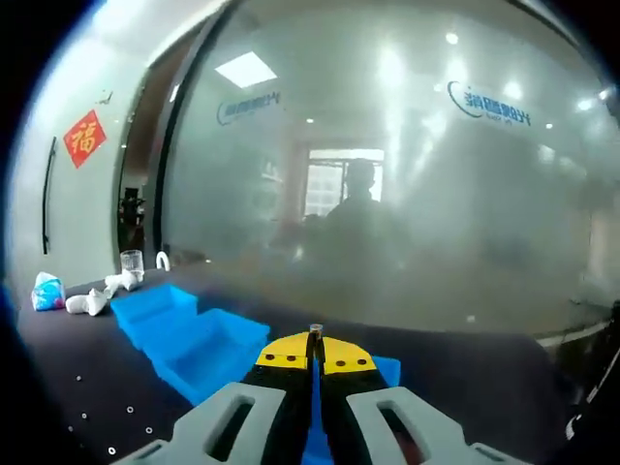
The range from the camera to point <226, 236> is 51.9 cm.
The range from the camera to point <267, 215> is 46.9 cm.
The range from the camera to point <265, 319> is 39.6 cm.
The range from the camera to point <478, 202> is 32.0 cm.
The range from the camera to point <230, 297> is 46.9 cm.
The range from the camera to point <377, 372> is 6.7 cm.
